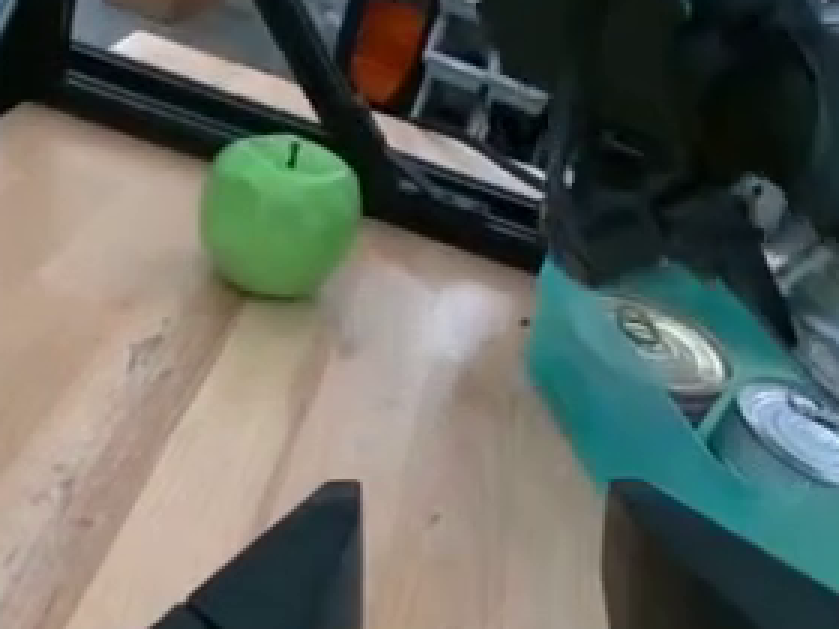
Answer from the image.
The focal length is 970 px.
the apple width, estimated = 7.5 cm
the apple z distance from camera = 45.5 cm
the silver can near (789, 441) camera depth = 44.3 cm
